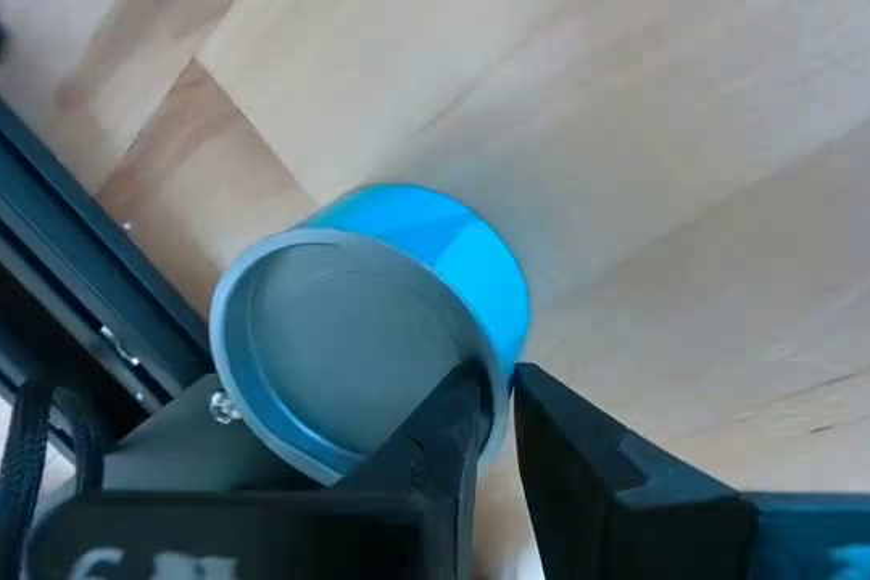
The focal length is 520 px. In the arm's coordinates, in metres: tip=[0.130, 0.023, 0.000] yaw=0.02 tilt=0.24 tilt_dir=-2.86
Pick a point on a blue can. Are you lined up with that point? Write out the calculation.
Blue can: at (390, 314)
Spot straight below the gripper: (505, 327)
Gap right in the image ~ -0.023 m
Gap up in the image ~ 0.012 m
Image right, in the arm's axes = (cos(yaw), sin(yaw)) = (cos(0.02), sin(0.02)) = (1.000, 0.020)
Image up, in the arm's axes = (-sin(yaw), cos(yaw)) = (-0.020, 1.000)
Move = gap right * image right + gap up * image up = -0.023 * (1.000, 0.020) + 0.012 * (-0.020, 1.000) = (-0.023, 0.012) m
New position = tip + move = (0.130, 0.023) + (-0.023, 0.012) = (0.107, 0.035) m
Length of the move = sqrt((-0.023)**2 + 0.012**2) = 0.026 m
Lined up (within 0.02 m)? 0.026 >= 0.02, so no
